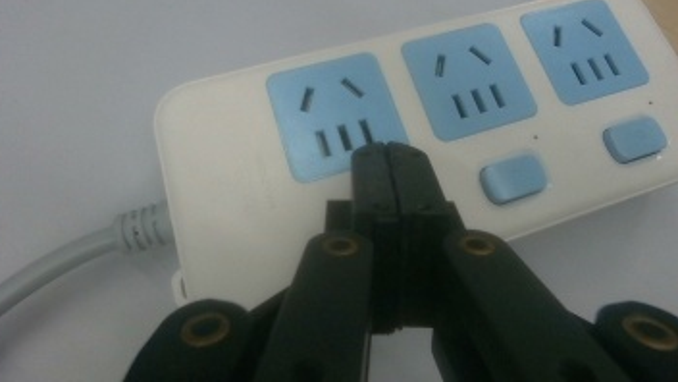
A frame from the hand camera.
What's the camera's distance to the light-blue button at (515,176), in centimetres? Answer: 11.8 cm.
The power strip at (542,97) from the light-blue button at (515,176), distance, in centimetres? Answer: 2.9 cm.
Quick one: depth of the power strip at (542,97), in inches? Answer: 5.1 in.
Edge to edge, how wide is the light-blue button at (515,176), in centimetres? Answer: 1.1 cm.
